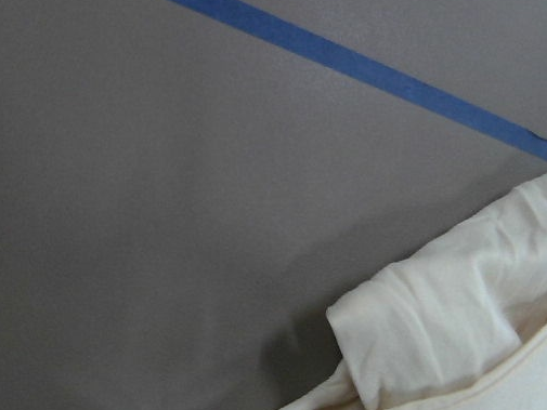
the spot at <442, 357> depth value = 0.159 metres
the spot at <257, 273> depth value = 0.166 metres
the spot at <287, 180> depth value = 0.173 metres
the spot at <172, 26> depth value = 0.161 metres
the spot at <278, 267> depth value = 0.169 metres
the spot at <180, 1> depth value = 0.162 metres
